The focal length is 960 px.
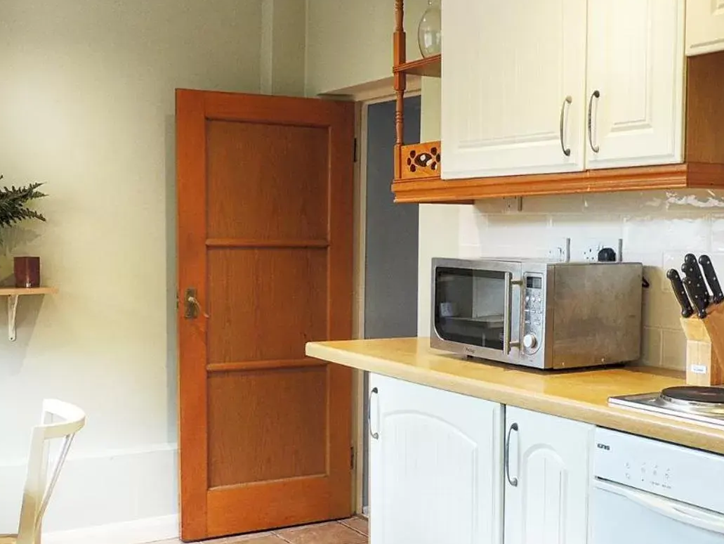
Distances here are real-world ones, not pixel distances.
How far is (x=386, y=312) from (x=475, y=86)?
211 centimetres

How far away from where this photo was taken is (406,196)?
321cm

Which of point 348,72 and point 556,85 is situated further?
point 348,72

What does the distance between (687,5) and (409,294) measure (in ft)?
9.58

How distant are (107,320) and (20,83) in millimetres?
1032

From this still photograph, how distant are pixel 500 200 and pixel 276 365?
5.12 feet

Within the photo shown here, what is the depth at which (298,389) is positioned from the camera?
4.47 meters

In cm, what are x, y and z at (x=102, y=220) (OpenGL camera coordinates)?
(-111, 22, -426)

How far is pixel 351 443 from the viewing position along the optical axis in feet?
15.1

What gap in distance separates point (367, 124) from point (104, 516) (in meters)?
2.17

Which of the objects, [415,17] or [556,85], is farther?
[415,17]

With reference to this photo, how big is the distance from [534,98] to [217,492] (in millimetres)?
2461

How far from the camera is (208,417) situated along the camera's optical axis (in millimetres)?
4255

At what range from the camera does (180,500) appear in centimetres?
422

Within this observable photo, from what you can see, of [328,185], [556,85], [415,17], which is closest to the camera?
[556,85]

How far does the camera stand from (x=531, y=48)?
8.68 ft

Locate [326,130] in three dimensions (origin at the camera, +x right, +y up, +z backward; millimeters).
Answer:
(-158, 647, -4476)

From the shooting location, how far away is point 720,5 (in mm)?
2094

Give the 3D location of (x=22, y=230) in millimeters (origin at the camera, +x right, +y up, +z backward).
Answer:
(-1377, 165, -4079)

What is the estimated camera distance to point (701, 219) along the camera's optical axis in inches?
99.3

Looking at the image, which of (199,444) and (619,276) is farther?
(199,444)

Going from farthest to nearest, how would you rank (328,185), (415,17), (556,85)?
(328,185)
(415,17)
(556,85)

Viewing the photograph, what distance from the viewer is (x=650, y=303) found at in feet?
8.78
